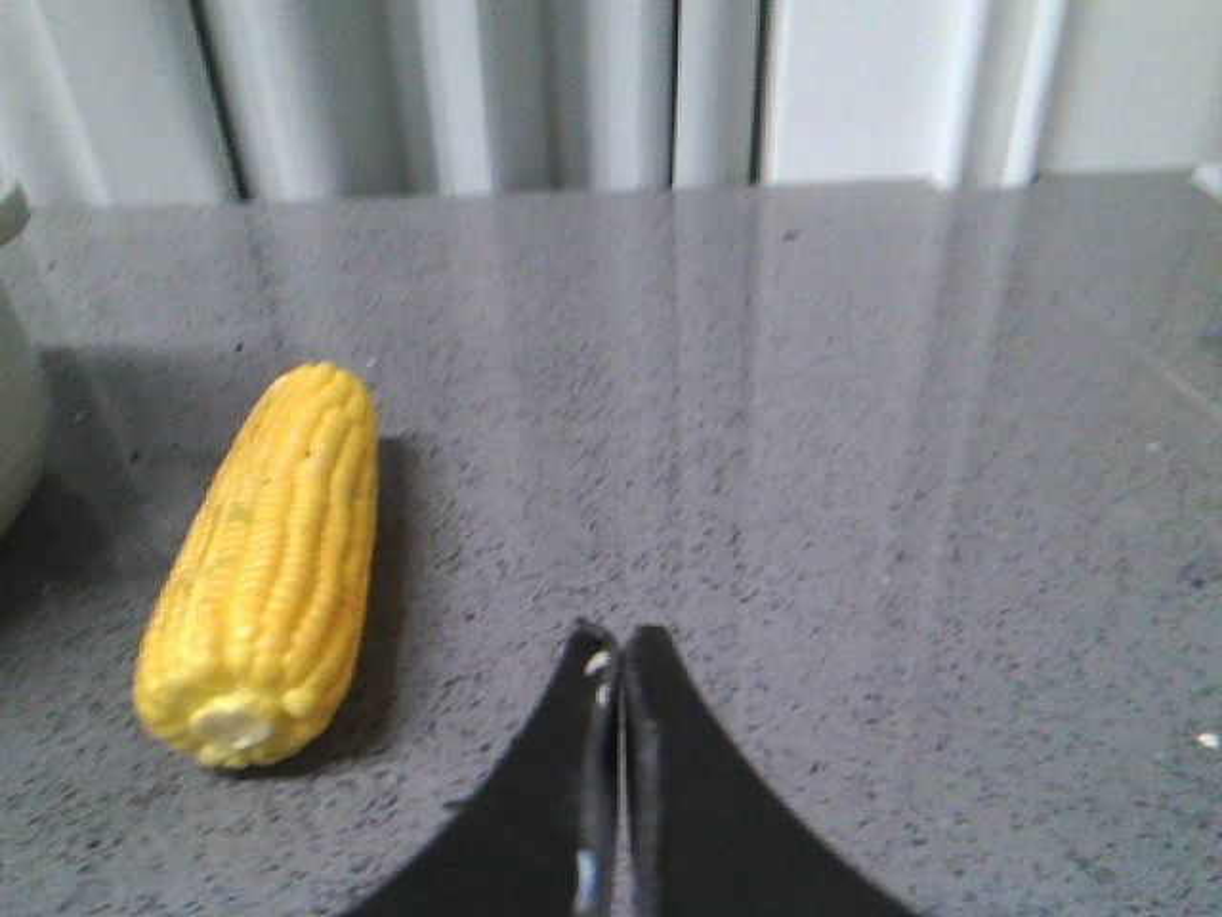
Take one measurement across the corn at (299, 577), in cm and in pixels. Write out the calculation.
True size: about 5.2 cm
Opposite edges: (189, 531), (365, 605)
Apparent size = sqrt((365 - 189)^2 + (605 - 531)^2) = 191 px
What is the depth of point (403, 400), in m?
0.404
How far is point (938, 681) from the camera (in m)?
0.265
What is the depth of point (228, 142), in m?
0.638
